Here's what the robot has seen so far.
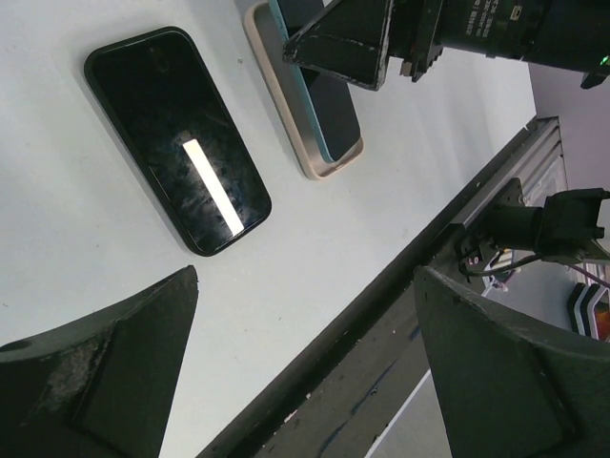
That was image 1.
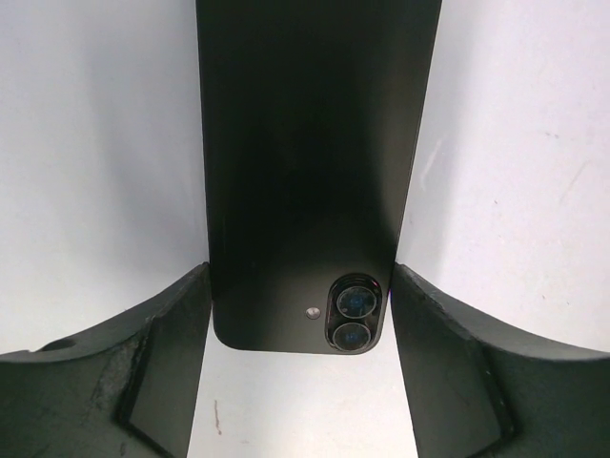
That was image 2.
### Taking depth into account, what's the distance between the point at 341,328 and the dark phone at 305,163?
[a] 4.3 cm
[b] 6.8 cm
[b]

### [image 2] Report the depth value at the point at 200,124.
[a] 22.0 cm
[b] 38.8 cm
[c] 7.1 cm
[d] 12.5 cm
[d]

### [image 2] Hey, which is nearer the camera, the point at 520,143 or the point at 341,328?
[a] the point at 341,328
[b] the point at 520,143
[b]

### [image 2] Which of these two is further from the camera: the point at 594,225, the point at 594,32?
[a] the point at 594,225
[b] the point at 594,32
[a]

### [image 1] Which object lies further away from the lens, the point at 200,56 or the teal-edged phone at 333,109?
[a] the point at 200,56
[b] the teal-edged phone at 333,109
[b]

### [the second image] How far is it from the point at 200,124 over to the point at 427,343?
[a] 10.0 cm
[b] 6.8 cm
[a]

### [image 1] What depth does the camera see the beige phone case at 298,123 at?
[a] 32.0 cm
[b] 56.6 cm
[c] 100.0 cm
[a]

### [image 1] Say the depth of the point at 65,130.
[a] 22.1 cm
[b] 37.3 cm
[a]

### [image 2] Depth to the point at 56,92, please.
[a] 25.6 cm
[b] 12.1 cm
[b]

